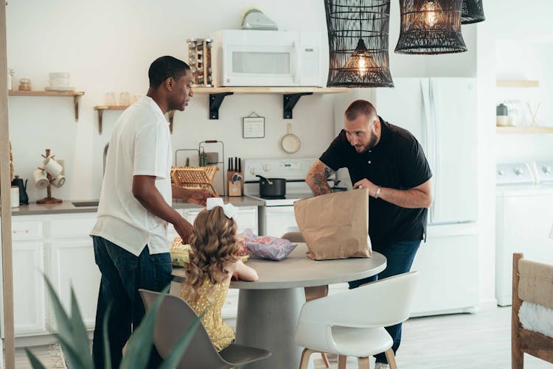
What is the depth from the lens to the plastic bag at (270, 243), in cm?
288.7
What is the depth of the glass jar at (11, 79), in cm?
458.6
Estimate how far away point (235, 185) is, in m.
5.008
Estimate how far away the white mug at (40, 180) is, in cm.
460.2
